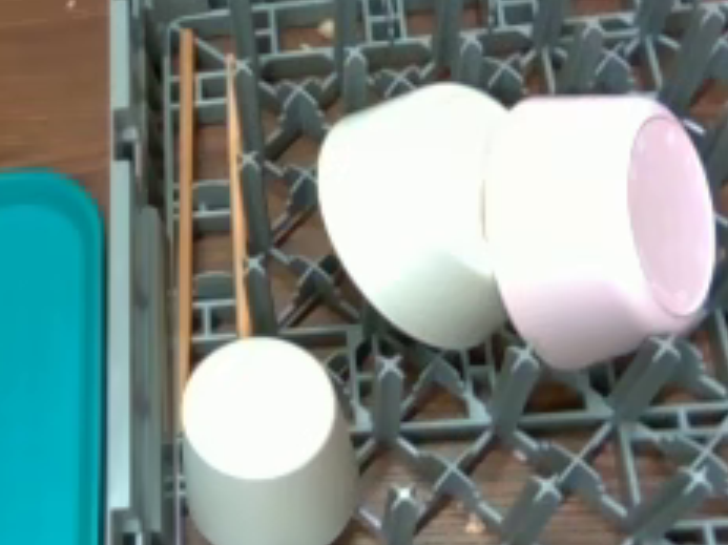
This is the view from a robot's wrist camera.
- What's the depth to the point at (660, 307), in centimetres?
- 42.5 cm
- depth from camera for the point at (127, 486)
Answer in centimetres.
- 38.4 cm
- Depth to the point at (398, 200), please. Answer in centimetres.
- 43.1 cm
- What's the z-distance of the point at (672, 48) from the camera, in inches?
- 22.9 in
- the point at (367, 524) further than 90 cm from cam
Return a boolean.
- False
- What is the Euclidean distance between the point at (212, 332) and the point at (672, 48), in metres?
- 0.280 m
